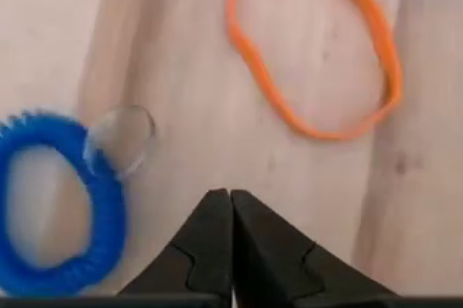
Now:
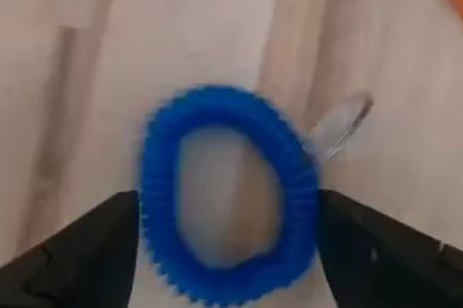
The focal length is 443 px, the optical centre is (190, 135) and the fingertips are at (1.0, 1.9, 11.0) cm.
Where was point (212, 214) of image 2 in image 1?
[36, 220]
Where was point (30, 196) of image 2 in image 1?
out of view
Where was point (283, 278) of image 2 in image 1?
[94, 277]
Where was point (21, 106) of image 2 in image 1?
out of view
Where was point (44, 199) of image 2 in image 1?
out of view
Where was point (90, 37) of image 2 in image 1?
out of view
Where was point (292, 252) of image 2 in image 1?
[96, 252]
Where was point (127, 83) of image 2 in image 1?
out of view
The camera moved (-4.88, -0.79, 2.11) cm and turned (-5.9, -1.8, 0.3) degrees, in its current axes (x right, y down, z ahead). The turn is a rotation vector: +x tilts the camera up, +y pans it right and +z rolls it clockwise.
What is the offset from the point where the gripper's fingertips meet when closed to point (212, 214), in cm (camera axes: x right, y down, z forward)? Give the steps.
Match in image 1: (36, 220)
Lens distortion: small
Corrected for the turn = (36, 220) rotated by (5.9, 1.8, -0.3) degrees = (54, 174)
Parallax in x = 54 − 212 = -158 px
Pixels from centre = 54 − 190 = -136 px
Depth = (focal length × move right − pixels from centre × move ahead) ÷ parallax = (443 × (-4.88) − (-136) × 2.11) ÷ (-158) = (-2161.84 − (-286.96)) ÷ (-158) = -1874.88 ÷ (-158) = 11.9 cm
Right of the camera = (x − centre x) × depth ÷ focal length = (212 − 190) × 11.9 ÷ 443 = 0.6 cm
Down from the camera = (y − centre y) × depth ÷ focal length = (214 − 135) × 11.9 ÷ 443 = 2.1 cm
Offset = (right, down, depth) − fingertips = (0.6, 2.1, 11.9) − (1.0, 1.9, 11.0) = (-0.4, 0.2, 0.9) cm
Would closing now pinch that exact spot? maybe
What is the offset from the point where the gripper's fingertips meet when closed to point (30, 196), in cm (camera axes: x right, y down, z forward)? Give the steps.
Match in image 1: out of view, so can't triangulate
Depth ≈ 11.9 cm
Right of the camera = (x − centre x) × depth ÷ focal length = (30 − 190) × 11.9 ÷ 443 = -4.3 cm
Down from the camera = (y − centre y) × depth ÷ focal length = (196 − 135) × 11.9 ÷ 443 = 1.6 cm
Offset = (right, down, depth) − fingertips = (-4.3, 1.6, 11.9) − (1.0, 1.9, 11.0) = (-5.3, -0.3, 0.9) cm
Would closing now pinch that exact spot? no
